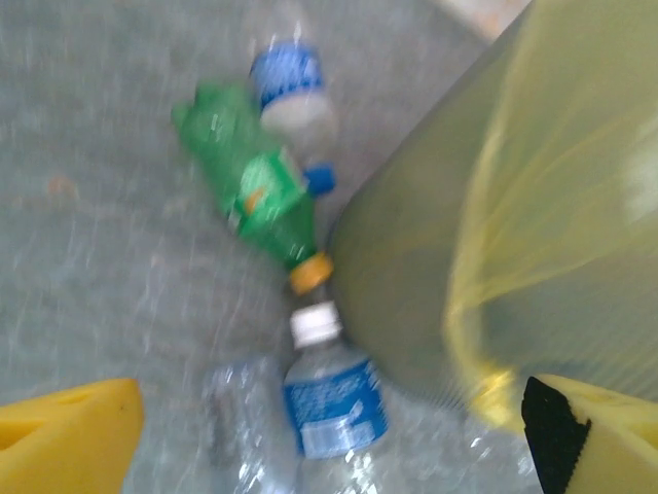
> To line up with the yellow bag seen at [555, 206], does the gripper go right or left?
right
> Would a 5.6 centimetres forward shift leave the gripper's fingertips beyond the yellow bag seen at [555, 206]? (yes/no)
yes
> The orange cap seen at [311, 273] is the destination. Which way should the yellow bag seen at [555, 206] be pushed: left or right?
left
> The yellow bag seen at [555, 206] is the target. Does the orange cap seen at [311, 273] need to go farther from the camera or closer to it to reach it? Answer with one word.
closer
